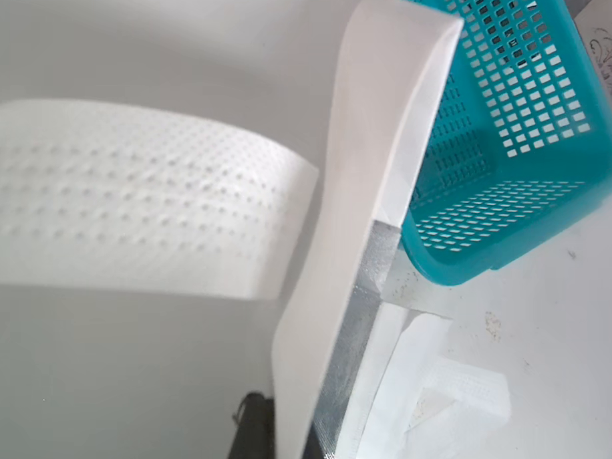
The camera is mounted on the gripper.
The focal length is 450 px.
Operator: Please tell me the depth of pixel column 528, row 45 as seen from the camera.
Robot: 42.6 cm
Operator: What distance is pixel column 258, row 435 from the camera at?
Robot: 8.5 cm
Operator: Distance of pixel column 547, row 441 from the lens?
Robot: 46.8 cm
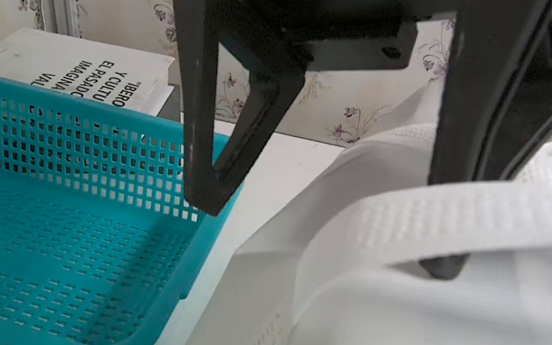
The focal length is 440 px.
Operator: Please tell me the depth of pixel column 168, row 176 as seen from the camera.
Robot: 48.2 cm
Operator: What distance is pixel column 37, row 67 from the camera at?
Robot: 57.2 cm
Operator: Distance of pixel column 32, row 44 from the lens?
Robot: 61.6 cm
